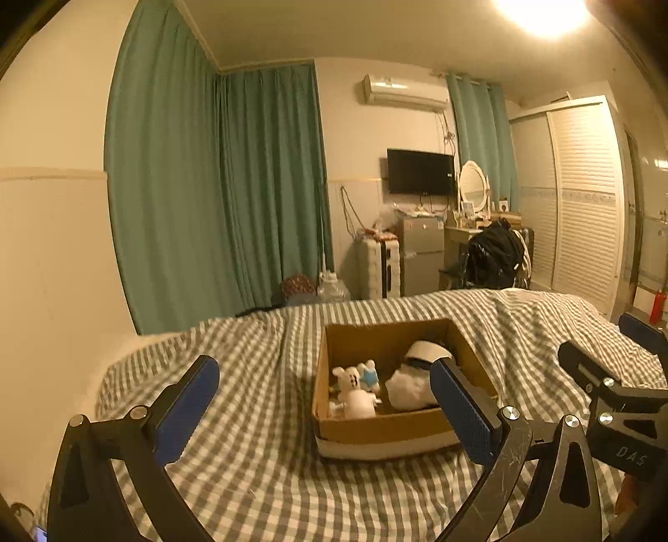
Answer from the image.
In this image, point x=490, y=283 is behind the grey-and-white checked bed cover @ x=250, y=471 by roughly 113 centimetres.
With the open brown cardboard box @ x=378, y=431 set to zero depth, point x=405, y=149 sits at 187 centimetres.
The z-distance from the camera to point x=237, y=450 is 24 centimetres.
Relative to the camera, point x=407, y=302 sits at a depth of 66 centimetres.
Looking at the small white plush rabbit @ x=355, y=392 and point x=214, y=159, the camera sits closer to the small white plush rabbit @ x=355, y=392.
